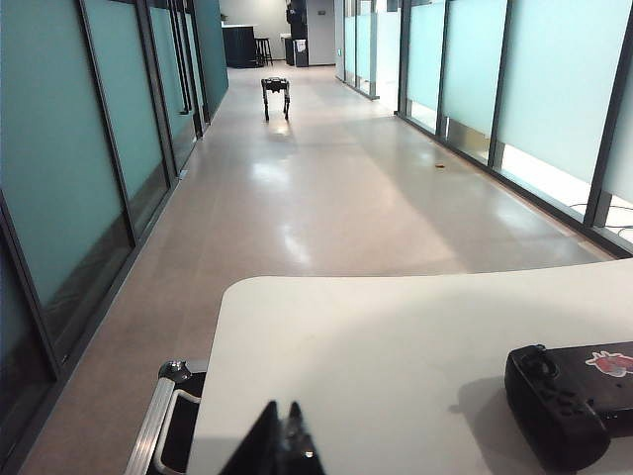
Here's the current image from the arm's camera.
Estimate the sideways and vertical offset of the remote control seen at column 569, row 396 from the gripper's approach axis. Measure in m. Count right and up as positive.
+0.201, -0.203

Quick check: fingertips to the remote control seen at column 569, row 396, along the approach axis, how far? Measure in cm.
18.9

